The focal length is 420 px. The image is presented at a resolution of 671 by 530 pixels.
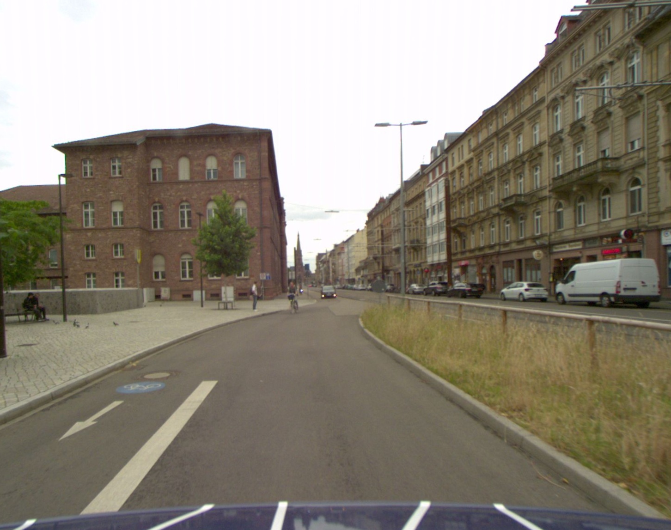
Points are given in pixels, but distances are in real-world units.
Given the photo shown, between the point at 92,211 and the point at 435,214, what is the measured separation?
44595mm

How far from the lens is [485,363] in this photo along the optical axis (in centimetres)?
722

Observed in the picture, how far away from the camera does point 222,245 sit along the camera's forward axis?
2593 cm

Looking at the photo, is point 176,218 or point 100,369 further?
point 176,218

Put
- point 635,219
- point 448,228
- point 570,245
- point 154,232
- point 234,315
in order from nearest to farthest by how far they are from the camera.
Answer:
point 234,315 < point 635,219 < point 570,245 < point 154,232 < point 448,228

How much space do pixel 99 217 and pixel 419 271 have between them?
43579 mm

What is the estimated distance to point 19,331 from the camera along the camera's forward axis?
14893 millimetres

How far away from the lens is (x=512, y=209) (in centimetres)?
4194

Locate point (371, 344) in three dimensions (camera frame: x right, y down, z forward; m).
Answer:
(0.83, 2.11, 11.21)

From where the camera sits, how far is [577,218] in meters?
33.8

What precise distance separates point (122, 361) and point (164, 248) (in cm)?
3442

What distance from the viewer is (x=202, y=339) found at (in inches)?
524

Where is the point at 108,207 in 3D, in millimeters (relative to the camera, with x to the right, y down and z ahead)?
(-21583, -5382, 37461)

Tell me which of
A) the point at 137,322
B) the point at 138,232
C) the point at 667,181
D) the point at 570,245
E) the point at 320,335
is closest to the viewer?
the point at 320,335

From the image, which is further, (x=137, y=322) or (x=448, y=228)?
(x=448, y=228)

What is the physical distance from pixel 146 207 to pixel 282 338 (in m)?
32.4

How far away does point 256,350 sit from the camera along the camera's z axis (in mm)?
10580

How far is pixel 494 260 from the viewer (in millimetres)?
46182

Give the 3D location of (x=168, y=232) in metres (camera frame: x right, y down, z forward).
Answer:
(-16.98, -3.26, 40.52)

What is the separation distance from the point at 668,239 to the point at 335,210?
30494 mm

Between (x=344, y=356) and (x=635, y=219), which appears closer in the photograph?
(x=344, y=356)

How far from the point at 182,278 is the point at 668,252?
121ft

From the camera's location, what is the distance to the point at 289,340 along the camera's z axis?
12.3 meters
